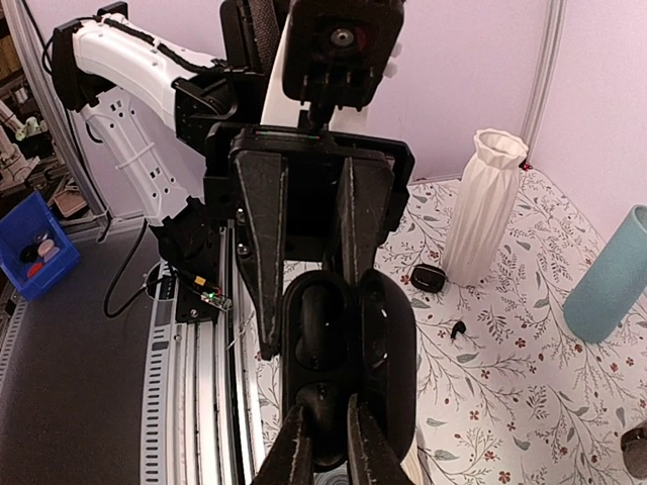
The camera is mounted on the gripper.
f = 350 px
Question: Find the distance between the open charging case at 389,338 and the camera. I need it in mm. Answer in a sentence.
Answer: The open charging case at 389,338 is at a depth of 89 mm.

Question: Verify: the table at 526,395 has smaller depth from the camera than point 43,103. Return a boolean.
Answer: True

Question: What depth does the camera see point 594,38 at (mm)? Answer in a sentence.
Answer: Along the camera's viewing axis, point 594,38 is 450 mm out.

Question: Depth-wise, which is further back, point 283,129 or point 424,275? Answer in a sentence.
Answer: Of point 283,129 and point 424,275, the more distant from the viewpoint is point 424,275.

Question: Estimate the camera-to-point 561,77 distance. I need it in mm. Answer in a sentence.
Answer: The distance between the lens and point 561,77 is 578 mm.

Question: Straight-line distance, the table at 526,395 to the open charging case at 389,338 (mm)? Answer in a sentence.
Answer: The distance from the table at 526,395 to the open charging case at 389,338 is 427 mm.

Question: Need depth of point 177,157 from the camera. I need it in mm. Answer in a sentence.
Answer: The z-distance from the camera to point 177,157 is 633 mm.

